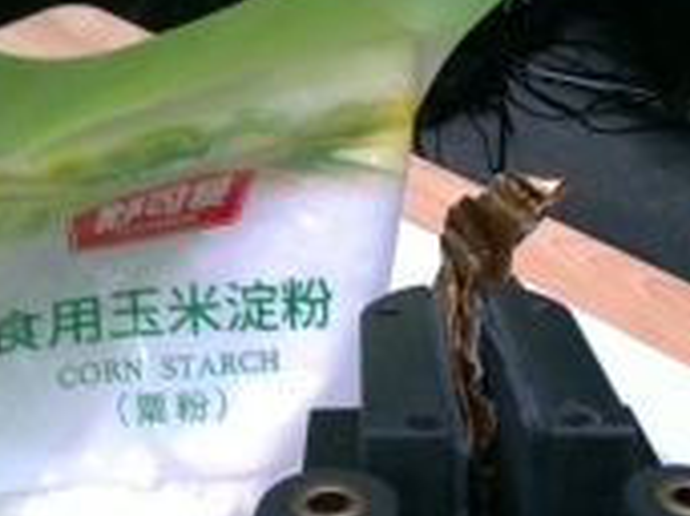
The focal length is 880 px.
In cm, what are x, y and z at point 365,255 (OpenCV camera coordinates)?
(0.5, 0.0, 19.8)

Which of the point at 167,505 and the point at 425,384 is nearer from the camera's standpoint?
the point at 425,384

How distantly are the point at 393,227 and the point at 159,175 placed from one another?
6.1cm

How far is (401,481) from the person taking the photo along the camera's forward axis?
0.076m

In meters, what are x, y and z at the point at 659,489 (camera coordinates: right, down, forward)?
(0.025, 0.018, 0.068)

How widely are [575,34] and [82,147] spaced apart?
2.040 m

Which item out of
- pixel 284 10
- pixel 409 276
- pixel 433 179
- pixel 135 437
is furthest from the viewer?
pixel 433 179

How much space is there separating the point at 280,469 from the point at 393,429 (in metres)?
0.121

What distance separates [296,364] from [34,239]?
6.3cm

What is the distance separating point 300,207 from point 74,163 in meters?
0.060

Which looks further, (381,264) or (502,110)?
(502,110)

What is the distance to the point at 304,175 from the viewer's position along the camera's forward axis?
191 mm

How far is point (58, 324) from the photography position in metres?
0.182

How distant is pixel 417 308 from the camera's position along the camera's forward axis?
4.14 inches

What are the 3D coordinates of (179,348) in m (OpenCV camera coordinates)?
(-0.035, 0.020, 0.191)

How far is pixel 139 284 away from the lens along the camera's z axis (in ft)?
0.610

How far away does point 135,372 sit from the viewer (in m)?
0.189

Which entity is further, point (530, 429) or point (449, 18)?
point (449, 18)

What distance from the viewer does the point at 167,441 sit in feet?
0.622

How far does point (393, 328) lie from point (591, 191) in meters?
1.545

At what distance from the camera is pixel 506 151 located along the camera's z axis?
1654mm

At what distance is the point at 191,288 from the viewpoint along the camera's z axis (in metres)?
0.190

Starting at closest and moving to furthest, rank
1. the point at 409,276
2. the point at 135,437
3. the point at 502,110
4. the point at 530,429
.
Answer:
the point at 530,429 → the point at 135,437 → the point at 409,276 → the point at 502,110
